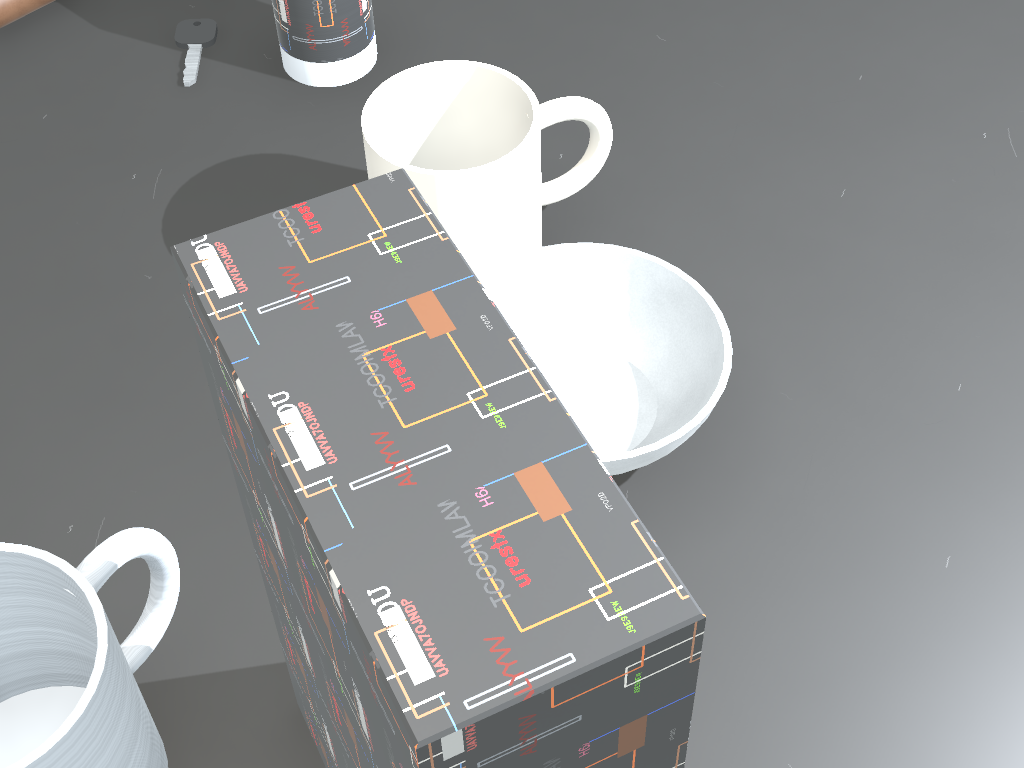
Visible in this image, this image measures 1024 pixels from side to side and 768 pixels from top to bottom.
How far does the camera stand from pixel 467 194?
58.7 centimetres

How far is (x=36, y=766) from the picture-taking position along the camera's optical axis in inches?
16.10

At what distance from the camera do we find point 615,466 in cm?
53.7

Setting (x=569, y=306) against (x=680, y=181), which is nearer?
(x=569, y=306)

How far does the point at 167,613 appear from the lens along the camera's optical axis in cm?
50.6

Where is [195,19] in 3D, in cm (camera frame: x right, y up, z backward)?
(-16.7, 19.2, -77.2)

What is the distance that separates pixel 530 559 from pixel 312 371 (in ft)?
0.223

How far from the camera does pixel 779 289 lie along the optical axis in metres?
0.640

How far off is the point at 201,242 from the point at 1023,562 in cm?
34.6

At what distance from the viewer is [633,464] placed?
0.539m

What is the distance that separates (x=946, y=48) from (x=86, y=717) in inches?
21.41

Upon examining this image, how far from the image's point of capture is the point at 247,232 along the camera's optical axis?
0.346 meters

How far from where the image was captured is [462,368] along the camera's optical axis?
31.7 cm

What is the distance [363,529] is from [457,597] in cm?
2.5

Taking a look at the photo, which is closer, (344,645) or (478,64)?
(344,645)

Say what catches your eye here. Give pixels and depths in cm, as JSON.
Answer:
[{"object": "box", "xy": [429, 504], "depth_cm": 29.4}, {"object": "key", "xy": [194, 41], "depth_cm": 76.0}]

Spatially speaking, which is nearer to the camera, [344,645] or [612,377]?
[344,645]

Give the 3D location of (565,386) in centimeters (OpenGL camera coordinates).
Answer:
(2.2, -0.1, -60.2)
